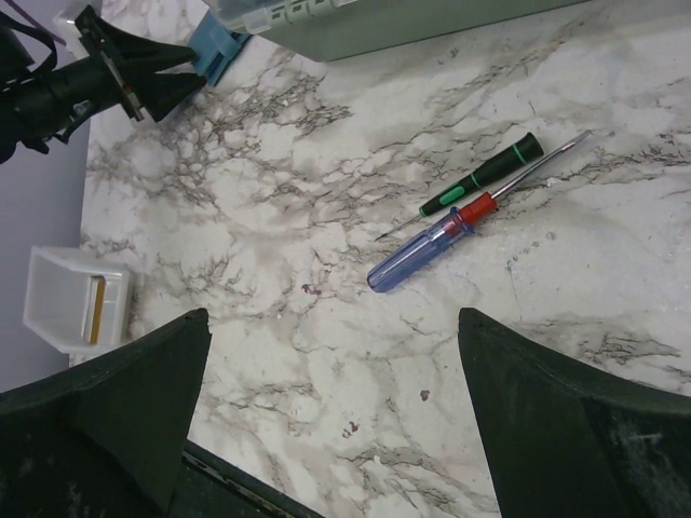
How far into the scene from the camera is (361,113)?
0.388 m

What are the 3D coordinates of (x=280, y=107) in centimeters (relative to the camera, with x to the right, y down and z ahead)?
(-7.3, -16.4, 44.8)

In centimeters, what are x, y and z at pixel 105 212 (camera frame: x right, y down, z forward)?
(-38.5, -7.9, 66.3)

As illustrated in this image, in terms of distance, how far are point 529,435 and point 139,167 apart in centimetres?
64.5

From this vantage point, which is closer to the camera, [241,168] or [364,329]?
[364,329]

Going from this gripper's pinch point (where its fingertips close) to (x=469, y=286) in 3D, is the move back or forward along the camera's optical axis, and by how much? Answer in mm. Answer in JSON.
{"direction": "forward", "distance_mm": 173}

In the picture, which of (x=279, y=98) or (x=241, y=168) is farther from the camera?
(x=241, y=168)

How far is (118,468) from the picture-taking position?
0.294 feet

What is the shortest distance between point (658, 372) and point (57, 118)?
600mm

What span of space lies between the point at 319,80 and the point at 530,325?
0.986 feet

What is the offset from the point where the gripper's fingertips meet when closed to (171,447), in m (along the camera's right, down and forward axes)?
(-0.043, 0.032, -0.034)

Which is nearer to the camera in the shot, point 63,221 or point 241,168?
point 241,168

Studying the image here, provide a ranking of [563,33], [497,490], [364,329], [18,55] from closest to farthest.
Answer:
[497,490], [563,33], [364,329], [18,55]

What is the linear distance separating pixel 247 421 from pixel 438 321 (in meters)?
0.251

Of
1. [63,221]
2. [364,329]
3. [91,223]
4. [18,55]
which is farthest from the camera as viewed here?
[63,221]

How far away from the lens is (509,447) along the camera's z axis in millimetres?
101

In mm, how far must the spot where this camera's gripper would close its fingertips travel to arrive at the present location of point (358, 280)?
232

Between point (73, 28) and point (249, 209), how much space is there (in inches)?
11.90

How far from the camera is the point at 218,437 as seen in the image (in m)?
0.482

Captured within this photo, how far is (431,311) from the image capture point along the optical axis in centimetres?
33.9

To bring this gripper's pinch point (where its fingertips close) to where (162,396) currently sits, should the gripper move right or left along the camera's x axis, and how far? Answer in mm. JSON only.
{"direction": "left", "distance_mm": 43}

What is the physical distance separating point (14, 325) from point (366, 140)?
689mm

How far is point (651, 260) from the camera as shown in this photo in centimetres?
25.7

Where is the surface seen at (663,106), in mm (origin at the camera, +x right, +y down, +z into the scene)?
(194, -96, 257)

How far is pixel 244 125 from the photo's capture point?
1.573ft

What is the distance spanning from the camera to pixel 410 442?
34.4 centimetres

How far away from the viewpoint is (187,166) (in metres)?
0.540
